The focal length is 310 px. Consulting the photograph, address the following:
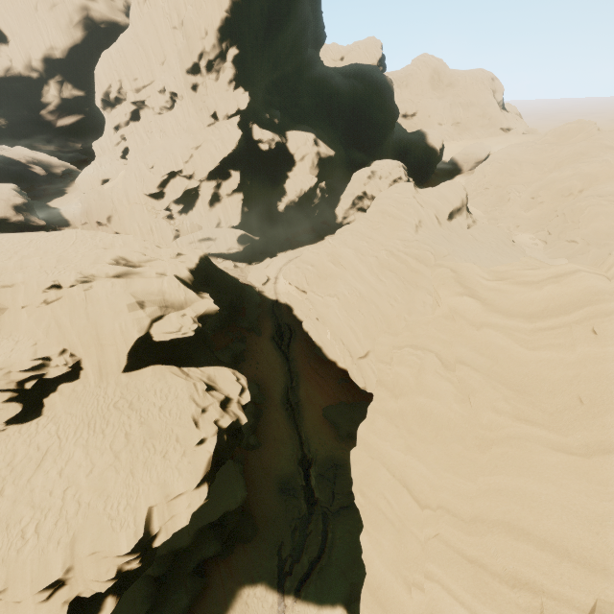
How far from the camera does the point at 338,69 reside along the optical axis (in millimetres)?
71500

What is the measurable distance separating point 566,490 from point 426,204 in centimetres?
4065

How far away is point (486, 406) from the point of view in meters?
9.61

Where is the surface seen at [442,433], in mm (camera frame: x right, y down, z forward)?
(4698, 4366, 10625)

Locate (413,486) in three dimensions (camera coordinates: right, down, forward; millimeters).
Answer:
(3472, 5891, 10055)

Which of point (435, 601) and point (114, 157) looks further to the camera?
point (114, 157)

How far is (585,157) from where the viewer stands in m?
49.7

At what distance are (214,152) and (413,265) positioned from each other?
1428 inches

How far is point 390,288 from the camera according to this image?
33750 millimetres

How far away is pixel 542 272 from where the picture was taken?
35.9 ft

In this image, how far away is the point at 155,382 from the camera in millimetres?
16641

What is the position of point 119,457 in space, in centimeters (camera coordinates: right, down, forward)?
(-823, 659, 1347)

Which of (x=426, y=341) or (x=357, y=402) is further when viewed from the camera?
(x=357, y=402)

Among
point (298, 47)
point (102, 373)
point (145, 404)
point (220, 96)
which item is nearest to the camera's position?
point (145, 404)

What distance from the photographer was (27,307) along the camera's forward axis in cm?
1878

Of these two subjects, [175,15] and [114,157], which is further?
[114,157]

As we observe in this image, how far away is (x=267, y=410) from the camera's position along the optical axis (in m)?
34.0

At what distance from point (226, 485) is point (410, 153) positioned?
83.7 metres

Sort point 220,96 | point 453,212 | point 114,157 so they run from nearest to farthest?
1. point 453,212
2. point 220,96
3. point 114,157

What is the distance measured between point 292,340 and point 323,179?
3634cm

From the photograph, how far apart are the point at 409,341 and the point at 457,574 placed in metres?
8.55

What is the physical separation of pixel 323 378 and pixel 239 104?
1820 inches

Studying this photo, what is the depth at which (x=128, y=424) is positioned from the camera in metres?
14.7
